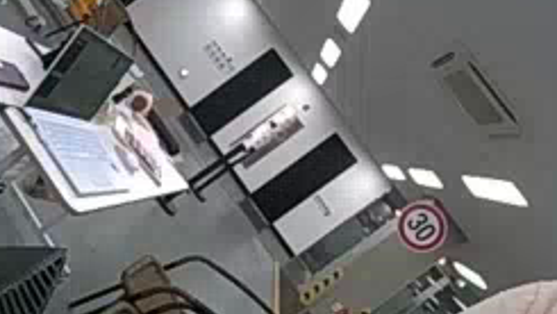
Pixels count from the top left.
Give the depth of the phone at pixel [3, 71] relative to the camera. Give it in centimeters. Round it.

Approximately 114 cm.

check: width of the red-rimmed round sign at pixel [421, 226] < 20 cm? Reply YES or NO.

NO

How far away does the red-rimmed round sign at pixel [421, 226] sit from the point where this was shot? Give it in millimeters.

About 4583 mm from the camera.

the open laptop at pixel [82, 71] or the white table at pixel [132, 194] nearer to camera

Looks like the open laptop.

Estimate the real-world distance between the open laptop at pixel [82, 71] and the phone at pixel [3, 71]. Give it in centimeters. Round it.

My estimate is 18 cm.

